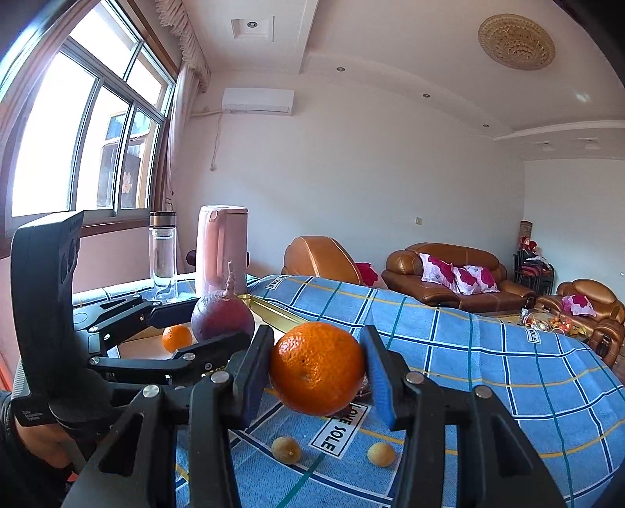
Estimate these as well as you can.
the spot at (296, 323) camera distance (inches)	15.8
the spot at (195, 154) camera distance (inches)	87.5
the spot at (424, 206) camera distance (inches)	109.3
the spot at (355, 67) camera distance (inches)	79.1
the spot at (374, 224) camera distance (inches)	107.4
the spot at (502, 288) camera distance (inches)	97.5
